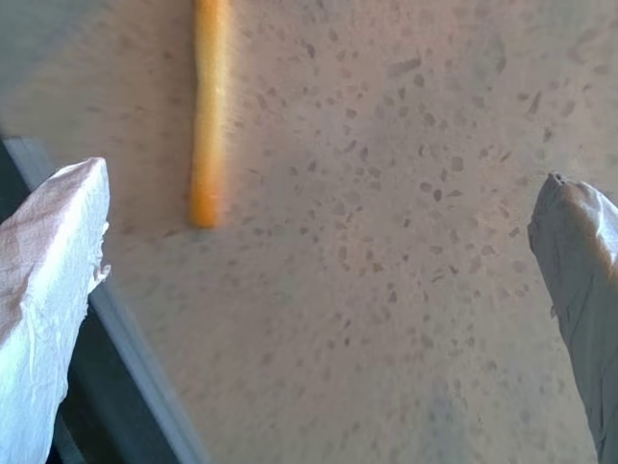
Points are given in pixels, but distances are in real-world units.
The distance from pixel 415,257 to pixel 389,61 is 5.2 centimetres.
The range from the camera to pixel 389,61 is 15.6 centimetres.
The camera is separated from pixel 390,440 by 18.7 centimetres.
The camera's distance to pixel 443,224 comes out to 16.6 centimetres.
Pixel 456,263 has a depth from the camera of 16.8 centimetres.
